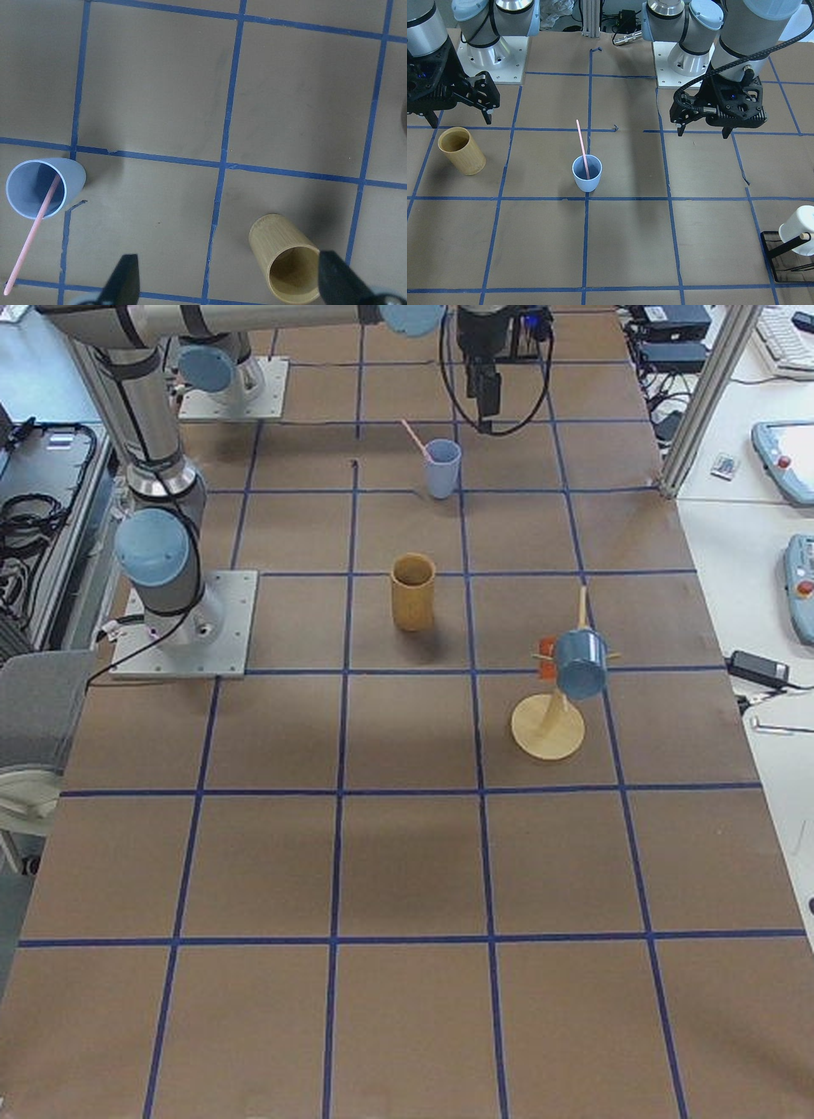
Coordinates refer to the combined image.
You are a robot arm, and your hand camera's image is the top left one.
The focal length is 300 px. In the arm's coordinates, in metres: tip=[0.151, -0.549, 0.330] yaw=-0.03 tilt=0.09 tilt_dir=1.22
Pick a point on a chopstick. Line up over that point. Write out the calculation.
Chopstick: pixel (30, 238)
Spot straight below the gripper: (207, 182)
Error right in the picture ≈ -0.226 m
Error up in the picture ≈ -0.051 m
Picture right, in the arm's axes = (cos(yaw), sin(yaw)) = (cos(-0.03), sin(-0.03)) = (1.000, -0.030)
Picture up, in the arm's axes = (-sin(yaw), cos(yaw)) = (0.030, 1.000)
Move = error right * picture right + error up * picture up = -0.226 * (1.000, -0.030) + (-0.051) * (0.030, 1.000) = (-0.228, -0.044) m
Target = tip + move = (0.151, -0.549) + (-0.228, -0.044) = (-0.077, -0.593) m
Distance to move = sqrt((-0.228)^2 + (-0.044)^2) = 0.232 m
Lined up to begin with (within 0.02 m)? 0.232 >= 0.02, so no
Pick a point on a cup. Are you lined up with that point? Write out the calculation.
Cup: pixel (45, 188)
Spot straight below the gripper: (207, 182)
Error right in the picture ≈ -0.250 m
Error up in the picture ≈ -0.001 m
Picture right, in the arm's axes = (cos(yaw), sin(yaw)) = (cos(-0.03), sin(-0.03)) = (1.000, -0.030)
Picture up, in the arm's axes = (-sin(yaw), cos(yaw)) = (0.030, 1.000)
Move = error right * picture right + error up * picture up = -0.250 * (1.000, -0.030) + (-0.001) * (0.030, 1.000) = (-0.250, 0.006) m
Target = tip + move = (0.151, -0.549) + (-0.250, 0.006) = (-0.099, -0.543) m
Distance to move = sqrt((-0.250)^2 + 0.006^2) = 0.250 m
Lined up (within 0.02 m)? 0.250 >= 0.02, so no
